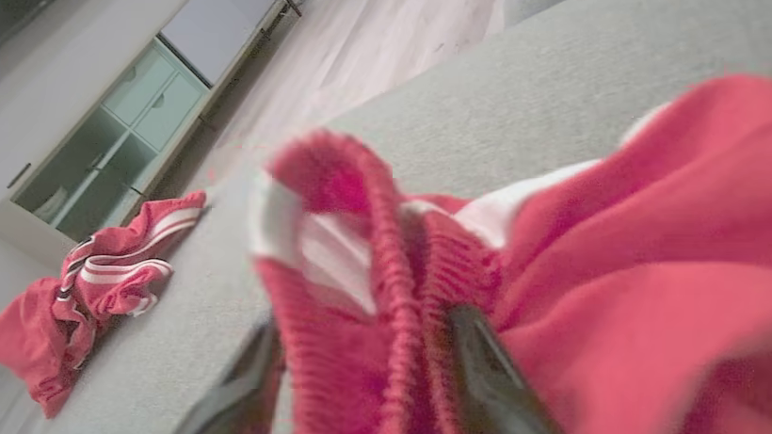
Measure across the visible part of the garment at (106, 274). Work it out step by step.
Actual size ≈ 20.8 cm
Opposite edges: (17, 375), (173, 200)
Size in pixels = √((173 - 17)² + (375 - 200)²) = 234 px
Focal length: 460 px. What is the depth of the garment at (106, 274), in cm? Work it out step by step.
Distance from the camera = focal length × actual size / size in pixels = 460 × 20.8 / 234 = 40.9 cm
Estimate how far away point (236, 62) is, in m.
2.35
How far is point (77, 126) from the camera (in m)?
1.84
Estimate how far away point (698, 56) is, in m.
0.16
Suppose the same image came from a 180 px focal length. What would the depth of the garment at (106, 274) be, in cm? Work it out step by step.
Distance from the camera = focal length × actual size / size in pixels = 180 × 20.8 / 234 = 16.0 cm
